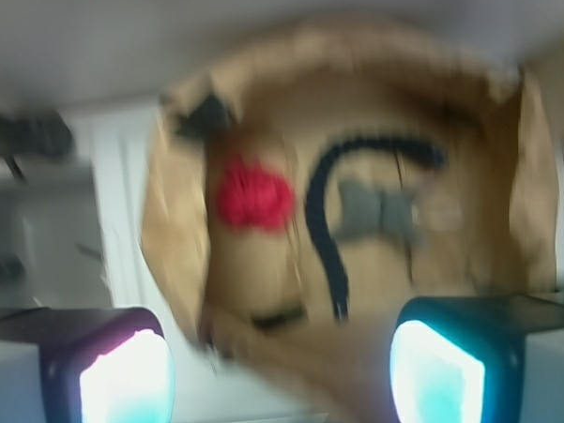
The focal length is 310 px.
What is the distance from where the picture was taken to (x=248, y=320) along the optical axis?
263mm

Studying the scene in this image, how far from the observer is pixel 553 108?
0.257 metres

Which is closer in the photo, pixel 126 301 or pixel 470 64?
pixel 470 64

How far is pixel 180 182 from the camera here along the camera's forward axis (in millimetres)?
166

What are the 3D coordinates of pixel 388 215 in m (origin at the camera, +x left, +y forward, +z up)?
(-0.084, 0.246, -0.003)

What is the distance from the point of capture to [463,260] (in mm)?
273

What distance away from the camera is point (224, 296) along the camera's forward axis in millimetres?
261

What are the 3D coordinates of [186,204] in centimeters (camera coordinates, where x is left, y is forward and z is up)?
(5.2, 16.8, 0.4)

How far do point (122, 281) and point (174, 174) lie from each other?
15.9 cm

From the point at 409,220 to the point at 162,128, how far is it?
19.0 centimetres

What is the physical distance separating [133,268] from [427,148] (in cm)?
28.2

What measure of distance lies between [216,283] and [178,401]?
118mm

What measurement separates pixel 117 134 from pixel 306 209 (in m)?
0.183

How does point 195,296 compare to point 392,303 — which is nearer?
point 195,296

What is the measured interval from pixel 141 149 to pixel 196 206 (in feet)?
0.457

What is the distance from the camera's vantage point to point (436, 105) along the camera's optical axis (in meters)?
0.269

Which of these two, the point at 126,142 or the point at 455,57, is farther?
the point at 126,142

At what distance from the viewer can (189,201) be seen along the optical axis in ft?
0.554

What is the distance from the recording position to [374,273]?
0.274 m

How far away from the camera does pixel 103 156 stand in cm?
27.1

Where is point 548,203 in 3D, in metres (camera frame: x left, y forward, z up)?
(-0.160, 0.178, 0.005)
